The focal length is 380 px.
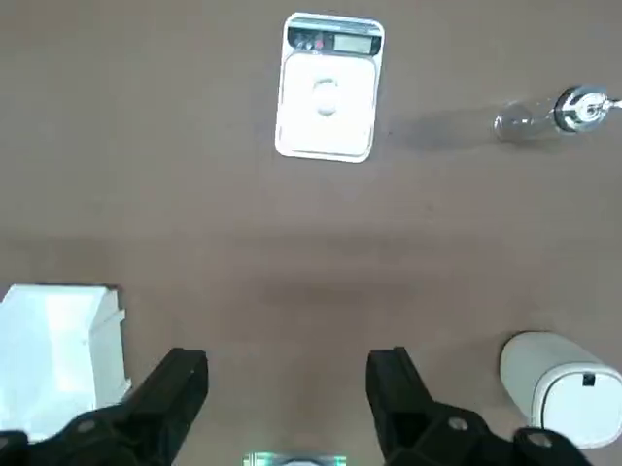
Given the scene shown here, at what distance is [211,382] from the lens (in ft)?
2.269

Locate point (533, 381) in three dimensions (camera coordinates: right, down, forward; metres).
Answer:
(0.328, 0.216, 0.557)

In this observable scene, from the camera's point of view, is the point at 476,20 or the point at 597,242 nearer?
the point at 476,20

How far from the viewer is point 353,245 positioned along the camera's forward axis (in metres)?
0.635

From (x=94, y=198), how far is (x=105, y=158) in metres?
0.070

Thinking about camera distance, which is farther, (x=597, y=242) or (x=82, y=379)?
(x=82, y=379)

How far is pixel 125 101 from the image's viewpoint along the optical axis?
0.594m

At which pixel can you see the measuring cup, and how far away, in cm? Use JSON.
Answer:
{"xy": [327, 95], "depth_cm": 56.0}

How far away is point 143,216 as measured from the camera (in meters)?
0.631

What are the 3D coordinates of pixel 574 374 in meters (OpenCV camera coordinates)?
(0.369, 0.195, 0.527)

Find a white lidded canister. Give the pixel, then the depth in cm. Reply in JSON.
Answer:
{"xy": [558, 388], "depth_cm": 53.1}

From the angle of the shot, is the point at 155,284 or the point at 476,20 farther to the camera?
the point at 155,284

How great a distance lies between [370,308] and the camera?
25.89 inches

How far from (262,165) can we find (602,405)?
0.616 m

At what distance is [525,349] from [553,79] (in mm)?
432

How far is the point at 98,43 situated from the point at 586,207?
0.825 metres

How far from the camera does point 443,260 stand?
0.638 m

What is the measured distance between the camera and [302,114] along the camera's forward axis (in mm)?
566

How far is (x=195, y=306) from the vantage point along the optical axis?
662 mm

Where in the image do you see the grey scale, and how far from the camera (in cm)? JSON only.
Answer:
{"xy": [327, 138], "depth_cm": 57.2}
